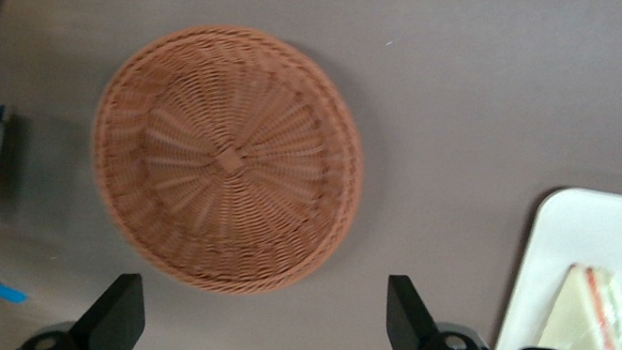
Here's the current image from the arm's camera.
Query: Would moving the gripper 0.1 m in its pointing direction leave it still before the basket at (227, 157)?
Result: Yes.
Query: State whether the basket at (227, 157) appears left or right of the gripper.
Result: Left.
Query: Side offset from my fingertips to the tray at (565, 239)?
Result: Right by 0.306 m.
Query: Measured only along the gripper's pointing direction, how far away from the fingertips is the tray at (565, 239)?
Result: 0.276 m.
